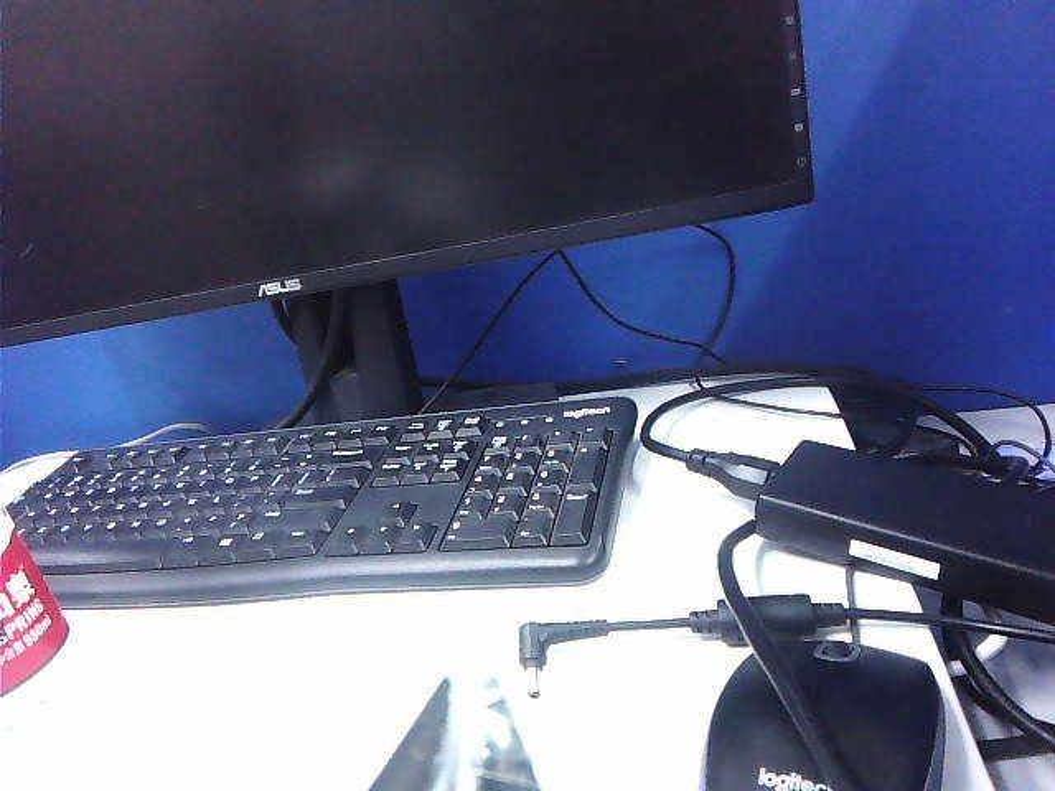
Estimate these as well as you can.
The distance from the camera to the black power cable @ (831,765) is 0.192 m.
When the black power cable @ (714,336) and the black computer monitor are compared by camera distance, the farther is the black power cable.
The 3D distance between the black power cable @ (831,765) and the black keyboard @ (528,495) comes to 0.222 m.
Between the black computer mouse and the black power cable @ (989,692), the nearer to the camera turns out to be the black computer mouse.
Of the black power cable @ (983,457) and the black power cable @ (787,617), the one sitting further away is the black power cable @ (983,457).
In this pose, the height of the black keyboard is 0.034 m.
